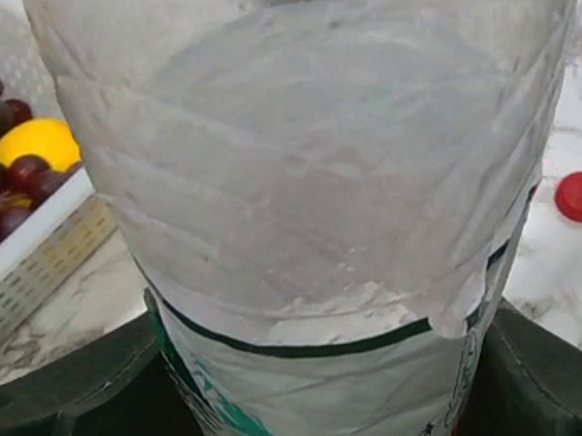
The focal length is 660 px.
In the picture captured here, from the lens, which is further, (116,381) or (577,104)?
(577,104)

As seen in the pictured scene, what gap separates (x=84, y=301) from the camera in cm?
40.9

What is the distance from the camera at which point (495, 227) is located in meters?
0.07

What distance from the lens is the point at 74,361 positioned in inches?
3.76

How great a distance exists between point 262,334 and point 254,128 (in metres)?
0.02

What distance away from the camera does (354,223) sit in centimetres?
6.0

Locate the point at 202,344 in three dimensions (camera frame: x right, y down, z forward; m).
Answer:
(-0.009, 0.013, 0.072)

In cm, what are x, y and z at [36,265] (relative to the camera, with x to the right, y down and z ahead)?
(-13.0, 2.4, 35.5)

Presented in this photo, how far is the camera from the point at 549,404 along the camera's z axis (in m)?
0.07

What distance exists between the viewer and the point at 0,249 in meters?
0.31

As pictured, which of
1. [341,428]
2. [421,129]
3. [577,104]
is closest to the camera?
[421,129]

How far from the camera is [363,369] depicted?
0.231ft

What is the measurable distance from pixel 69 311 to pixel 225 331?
36.4 centimetres

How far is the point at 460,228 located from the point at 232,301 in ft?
0.08

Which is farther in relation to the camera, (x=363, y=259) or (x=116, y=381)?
(x=116, y=381)

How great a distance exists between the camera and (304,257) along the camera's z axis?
0.06 metres

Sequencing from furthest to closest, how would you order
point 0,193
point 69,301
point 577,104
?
point 577,104 → point 69,301 → point 0,193

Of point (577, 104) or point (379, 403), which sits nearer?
point (379, 403)

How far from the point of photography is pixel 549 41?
61 mm

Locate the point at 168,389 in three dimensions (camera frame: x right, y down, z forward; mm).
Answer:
(-18, 26, 104)

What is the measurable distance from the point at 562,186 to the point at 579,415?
14.35 inches

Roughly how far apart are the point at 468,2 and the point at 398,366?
39 millimetres
